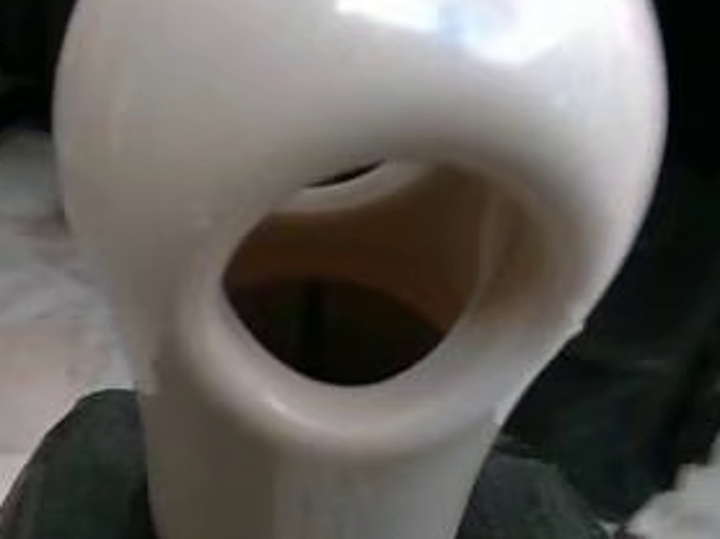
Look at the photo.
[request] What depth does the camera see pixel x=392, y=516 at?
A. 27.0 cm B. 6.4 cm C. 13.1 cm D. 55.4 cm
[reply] B. 6.4 cm
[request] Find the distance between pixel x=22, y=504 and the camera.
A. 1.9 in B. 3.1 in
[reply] B. 3.1 in
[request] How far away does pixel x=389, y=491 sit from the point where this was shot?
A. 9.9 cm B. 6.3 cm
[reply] B. 6.3 cm
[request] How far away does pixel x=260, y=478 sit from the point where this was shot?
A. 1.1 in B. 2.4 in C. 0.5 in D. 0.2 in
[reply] B. 2.4 in
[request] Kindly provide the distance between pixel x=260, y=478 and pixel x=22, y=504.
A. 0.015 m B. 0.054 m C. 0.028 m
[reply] C. 0.028 m
